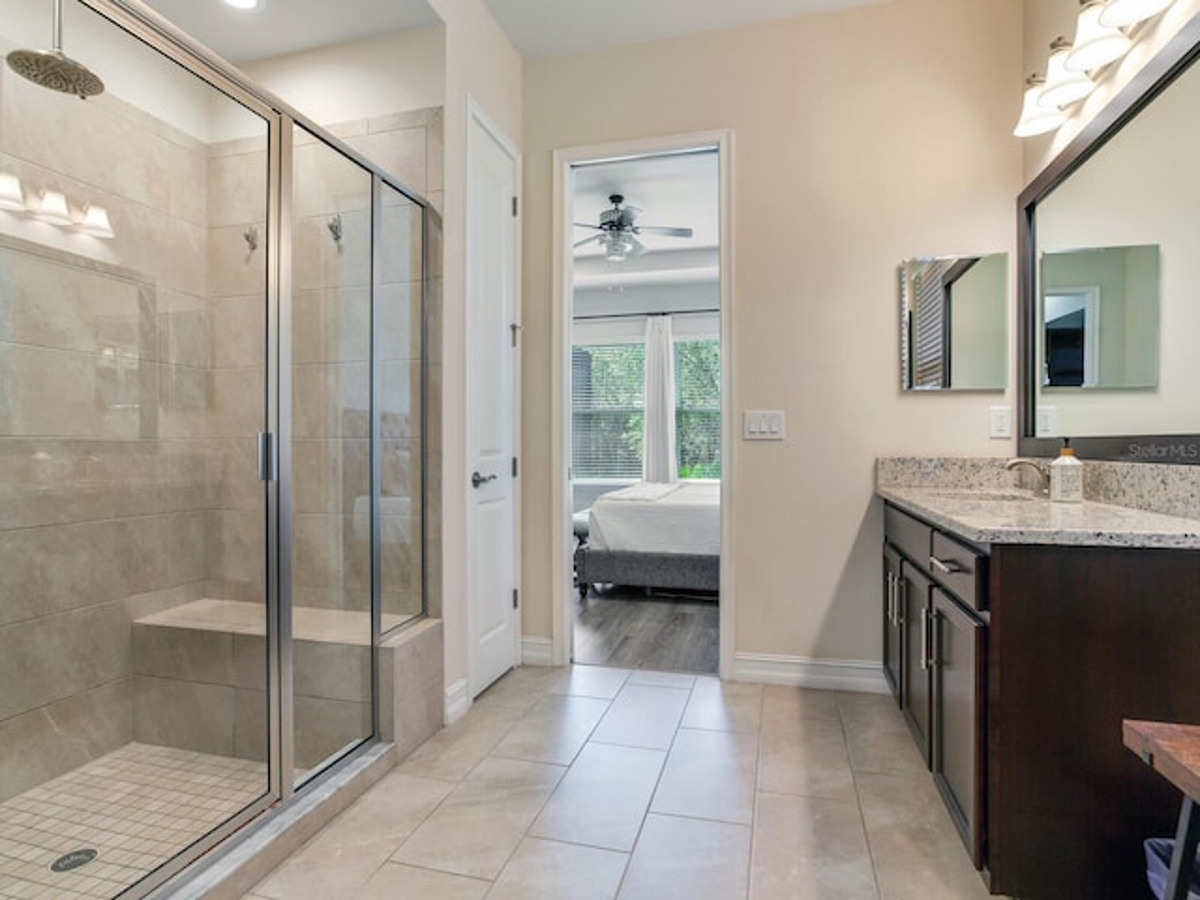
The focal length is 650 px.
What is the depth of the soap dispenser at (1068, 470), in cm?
204.5
